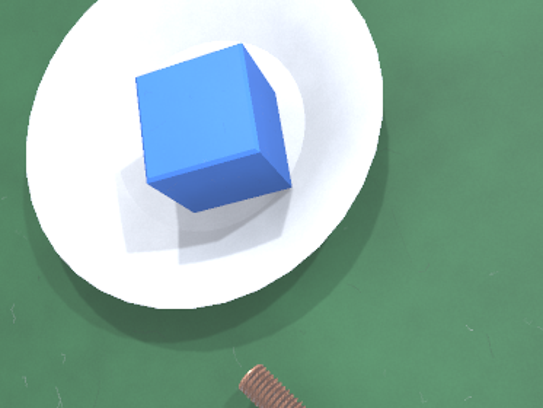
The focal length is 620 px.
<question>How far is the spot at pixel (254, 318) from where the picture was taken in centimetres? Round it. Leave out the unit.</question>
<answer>23</answer>
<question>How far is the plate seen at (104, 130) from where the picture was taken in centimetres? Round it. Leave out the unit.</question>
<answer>27</answer>
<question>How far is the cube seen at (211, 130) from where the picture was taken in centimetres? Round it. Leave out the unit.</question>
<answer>20</answer>
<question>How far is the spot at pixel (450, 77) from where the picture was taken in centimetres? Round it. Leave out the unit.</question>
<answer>23</answer>
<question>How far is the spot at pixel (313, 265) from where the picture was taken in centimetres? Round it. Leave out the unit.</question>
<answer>23</answer>
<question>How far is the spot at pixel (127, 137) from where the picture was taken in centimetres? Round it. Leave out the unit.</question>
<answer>26</answer>
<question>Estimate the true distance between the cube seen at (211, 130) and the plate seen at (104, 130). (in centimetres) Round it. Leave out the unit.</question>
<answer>8</answer>
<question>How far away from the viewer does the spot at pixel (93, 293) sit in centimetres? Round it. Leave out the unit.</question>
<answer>25</answer>
